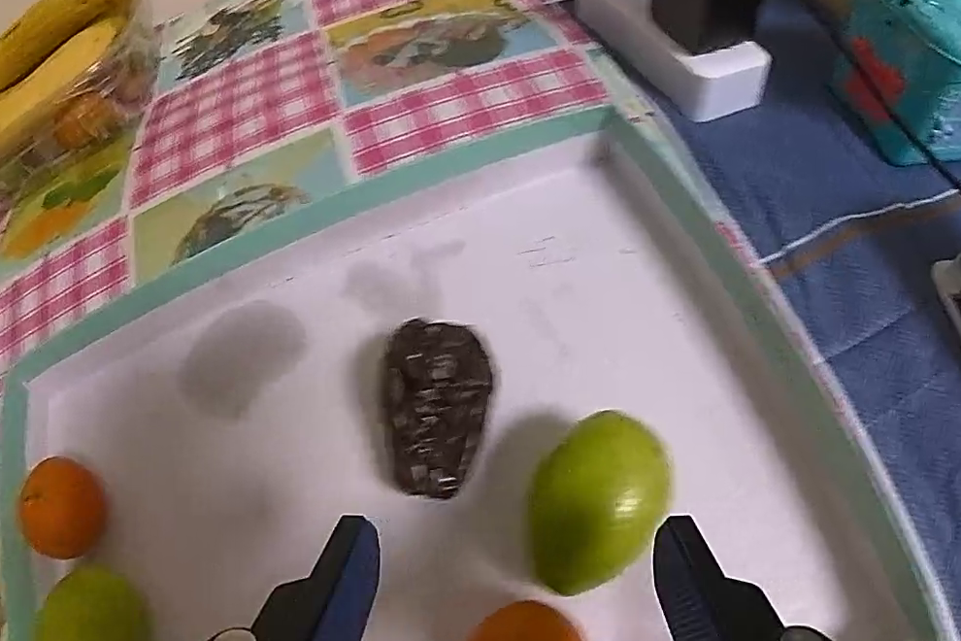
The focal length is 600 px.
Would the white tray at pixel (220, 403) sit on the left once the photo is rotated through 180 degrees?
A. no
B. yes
A.
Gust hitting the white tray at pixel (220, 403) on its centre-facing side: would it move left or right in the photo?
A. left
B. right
A.
